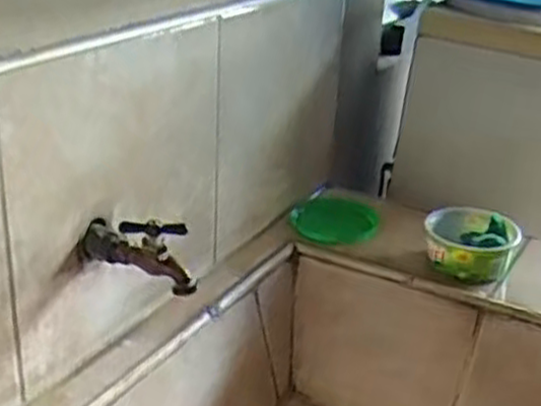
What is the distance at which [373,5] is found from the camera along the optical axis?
1.226m

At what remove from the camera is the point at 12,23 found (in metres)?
0.626

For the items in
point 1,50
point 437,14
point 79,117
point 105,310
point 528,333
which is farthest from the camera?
point 437,14

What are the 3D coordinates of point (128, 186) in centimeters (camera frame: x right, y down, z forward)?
(-13.7, -1.6, 79.1)

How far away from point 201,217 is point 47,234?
25.1 cm

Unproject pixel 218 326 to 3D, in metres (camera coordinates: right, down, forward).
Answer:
(-0.057, 0.137, 0.900)

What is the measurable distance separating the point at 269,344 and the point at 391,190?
408 millimetres

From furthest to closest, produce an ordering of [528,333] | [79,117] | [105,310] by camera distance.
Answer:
[528,333]
[105,310]
[79,117]

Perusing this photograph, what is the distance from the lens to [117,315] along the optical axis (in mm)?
830

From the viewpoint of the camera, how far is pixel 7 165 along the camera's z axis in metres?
0.644

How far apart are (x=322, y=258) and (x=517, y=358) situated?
0.285 metres

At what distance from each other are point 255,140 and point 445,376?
369 mm

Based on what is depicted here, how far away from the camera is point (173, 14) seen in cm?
81.2

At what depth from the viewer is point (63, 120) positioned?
0.692 metres

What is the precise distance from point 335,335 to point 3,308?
0.460 m

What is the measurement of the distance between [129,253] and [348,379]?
39.0 centimetres

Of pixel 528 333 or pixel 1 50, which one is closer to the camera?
pixel 1 50

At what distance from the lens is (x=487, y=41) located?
1.183m

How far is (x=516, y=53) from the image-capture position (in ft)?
3.820

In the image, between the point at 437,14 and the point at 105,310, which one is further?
the point at 437,14

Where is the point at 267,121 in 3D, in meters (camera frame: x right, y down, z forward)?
(-0.004, -0.101, 1.009)

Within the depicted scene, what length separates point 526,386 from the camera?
34.76 inches

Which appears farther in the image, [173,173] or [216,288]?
[216,288]
